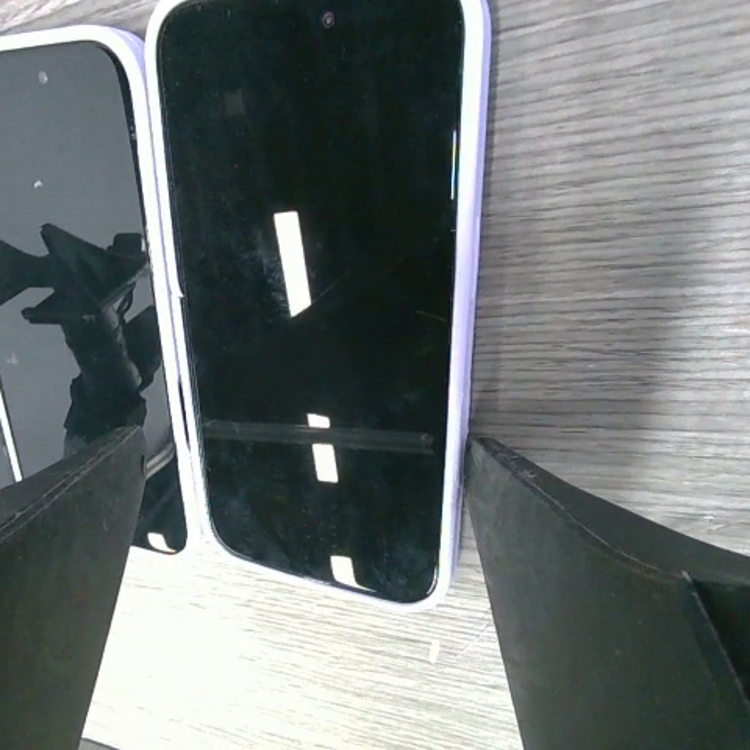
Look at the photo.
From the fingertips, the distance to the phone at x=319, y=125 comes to 73mm.
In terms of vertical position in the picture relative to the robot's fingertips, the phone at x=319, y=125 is further up.
